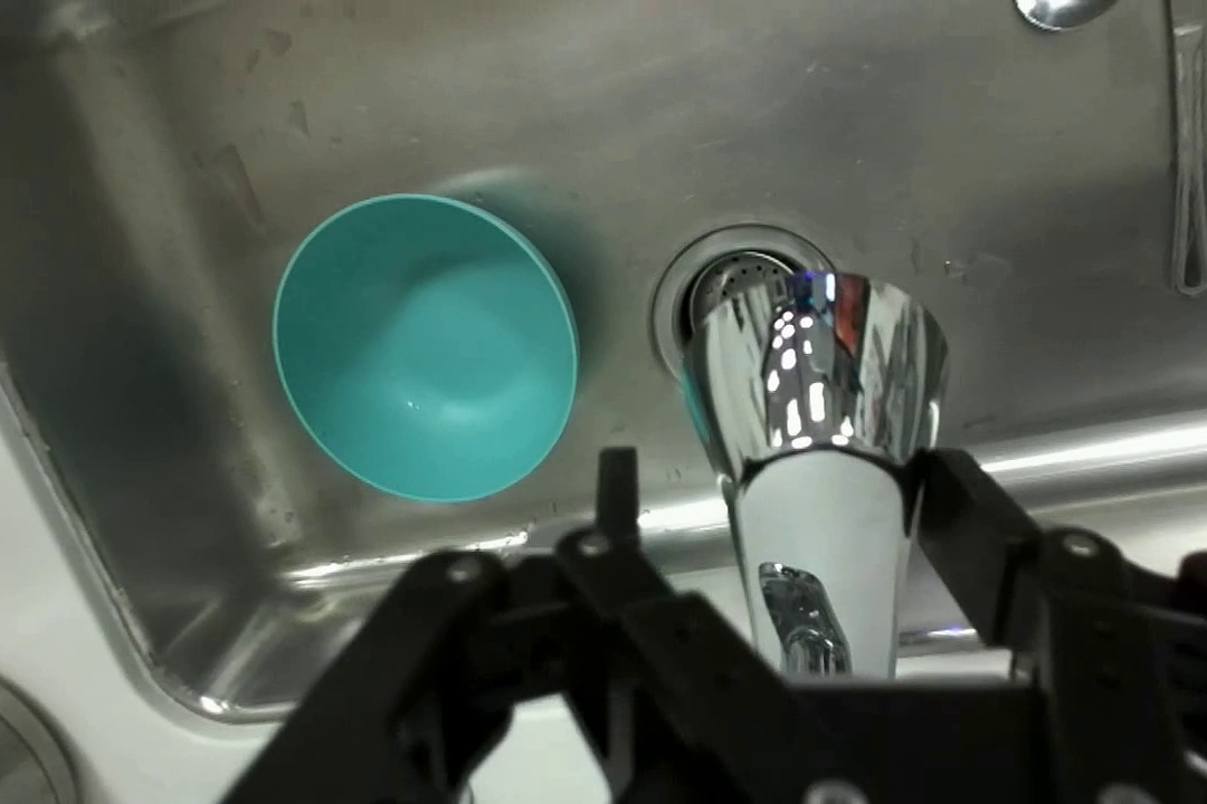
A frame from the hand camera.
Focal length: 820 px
What's the distance to the teal bowl at column 424, row 325 from the camera position?
(A) 12.8 in
(B) 19.5 in
(C) 45.1 in
(D) 29.7 in

(B)

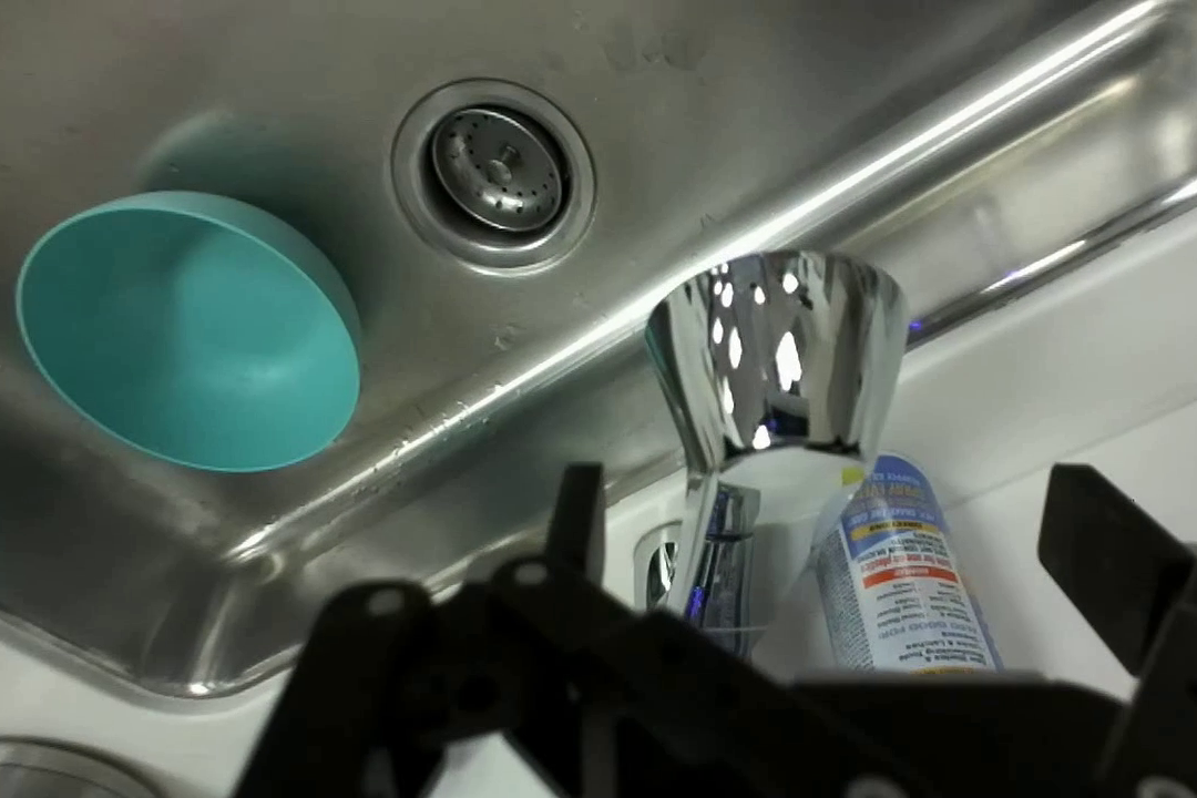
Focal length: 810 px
What's the distance to the teal bowl at column 186, row 311 from the camera position?
(A) 5.5 in
(B) 35.7 in
(C) 19.2 in
(D) 10.3 in

(C)

